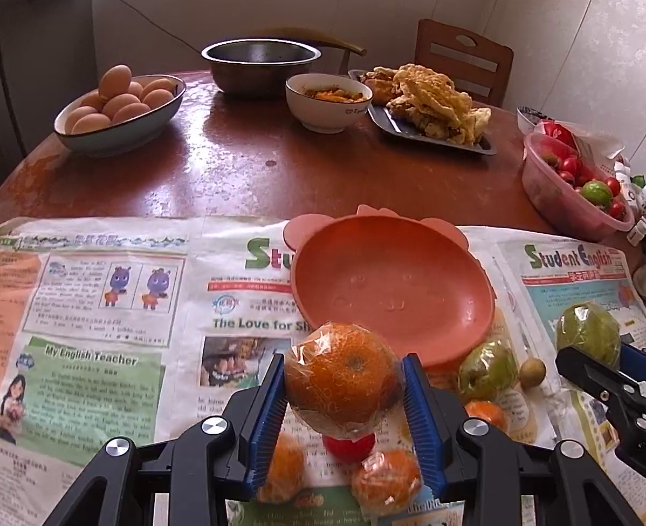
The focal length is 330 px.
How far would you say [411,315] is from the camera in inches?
9.64

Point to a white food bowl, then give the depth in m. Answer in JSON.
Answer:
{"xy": [330, 102], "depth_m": 0.361}

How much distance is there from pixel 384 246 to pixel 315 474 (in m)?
0.186

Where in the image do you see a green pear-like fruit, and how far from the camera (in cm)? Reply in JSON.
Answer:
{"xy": [487, 372], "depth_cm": 18.4}

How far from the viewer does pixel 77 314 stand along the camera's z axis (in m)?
0.204

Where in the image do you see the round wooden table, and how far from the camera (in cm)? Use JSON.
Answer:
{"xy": [247, 167], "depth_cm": 34.6}

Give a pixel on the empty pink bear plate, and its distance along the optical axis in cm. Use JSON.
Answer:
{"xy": [392, 291], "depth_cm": 25.7}

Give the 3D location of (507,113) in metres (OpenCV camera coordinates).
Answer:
(0.453, -0.384, 0.682)

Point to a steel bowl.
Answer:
(260, 62)

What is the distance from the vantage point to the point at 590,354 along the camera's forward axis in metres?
0.129

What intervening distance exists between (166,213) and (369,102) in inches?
10.81

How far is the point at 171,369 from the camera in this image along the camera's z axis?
19.3cm

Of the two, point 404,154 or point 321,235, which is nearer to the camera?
point 321,235

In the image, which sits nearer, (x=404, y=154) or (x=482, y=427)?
(x=482, y=427)

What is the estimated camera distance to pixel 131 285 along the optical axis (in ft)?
0.742

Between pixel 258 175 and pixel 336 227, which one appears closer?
pixel 336 227

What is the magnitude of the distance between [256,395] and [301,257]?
15.2cm

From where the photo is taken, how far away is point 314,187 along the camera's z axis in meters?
0.338

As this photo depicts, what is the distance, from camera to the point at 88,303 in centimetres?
21.1

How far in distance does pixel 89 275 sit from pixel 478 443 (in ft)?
0.929

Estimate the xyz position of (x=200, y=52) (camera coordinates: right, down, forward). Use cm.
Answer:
(-45.1, -76.2, 97.1)

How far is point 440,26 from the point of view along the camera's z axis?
899 mm
